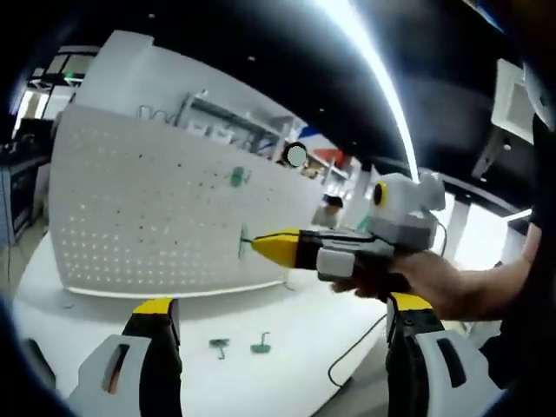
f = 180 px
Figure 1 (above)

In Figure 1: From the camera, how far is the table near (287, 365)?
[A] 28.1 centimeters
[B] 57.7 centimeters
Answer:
A
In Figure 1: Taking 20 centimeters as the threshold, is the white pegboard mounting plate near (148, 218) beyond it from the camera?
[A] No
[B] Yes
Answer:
B
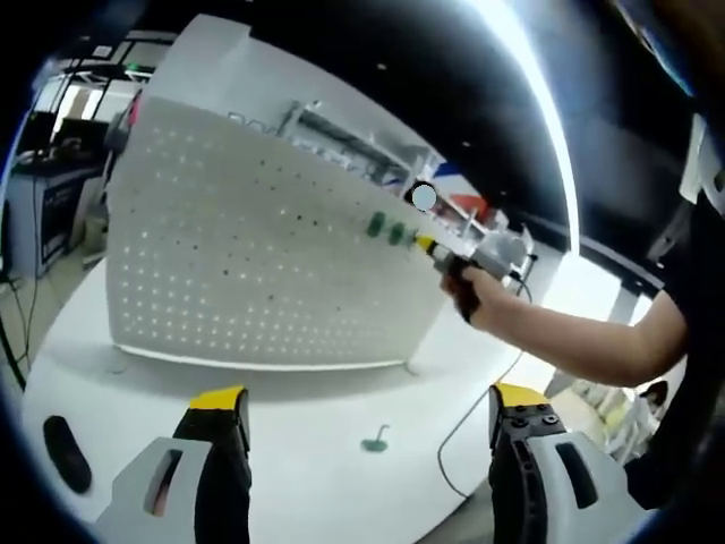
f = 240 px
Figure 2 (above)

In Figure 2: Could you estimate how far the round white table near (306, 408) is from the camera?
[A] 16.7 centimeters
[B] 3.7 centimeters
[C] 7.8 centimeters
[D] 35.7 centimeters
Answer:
D
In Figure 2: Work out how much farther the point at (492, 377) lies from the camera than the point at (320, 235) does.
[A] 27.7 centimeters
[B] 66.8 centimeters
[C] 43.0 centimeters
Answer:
C
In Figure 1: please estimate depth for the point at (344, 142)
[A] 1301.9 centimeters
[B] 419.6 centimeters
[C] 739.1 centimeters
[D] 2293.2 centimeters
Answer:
B
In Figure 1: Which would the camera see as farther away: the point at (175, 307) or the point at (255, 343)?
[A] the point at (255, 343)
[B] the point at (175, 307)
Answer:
A
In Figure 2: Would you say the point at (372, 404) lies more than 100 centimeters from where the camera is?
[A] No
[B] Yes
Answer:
A
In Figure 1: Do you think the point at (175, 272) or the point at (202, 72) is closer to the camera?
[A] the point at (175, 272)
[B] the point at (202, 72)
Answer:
A
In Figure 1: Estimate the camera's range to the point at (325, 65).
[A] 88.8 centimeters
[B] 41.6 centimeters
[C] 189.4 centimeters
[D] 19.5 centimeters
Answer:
C
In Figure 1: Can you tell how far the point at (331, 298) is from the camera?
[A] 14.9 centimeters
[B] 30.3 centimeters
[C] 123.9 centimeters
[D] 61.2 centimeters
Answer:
D
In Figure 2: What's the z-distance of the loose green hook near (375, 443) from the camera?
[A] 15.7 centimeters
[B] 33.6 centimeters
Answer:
B
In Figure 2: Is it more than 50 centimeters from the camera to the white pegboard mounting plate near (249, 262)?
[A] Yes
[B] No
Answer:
B
